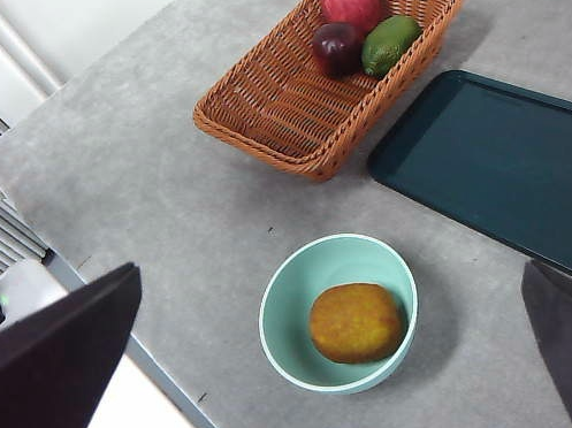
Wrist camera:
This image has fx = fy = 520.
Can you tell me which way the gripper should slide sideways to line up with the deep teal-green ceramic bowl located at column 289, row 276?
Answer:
left
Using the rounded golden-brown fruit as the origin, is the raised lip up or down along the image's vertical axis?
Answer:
up
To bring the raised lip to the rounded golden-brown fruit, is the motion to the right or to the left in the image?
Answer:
left
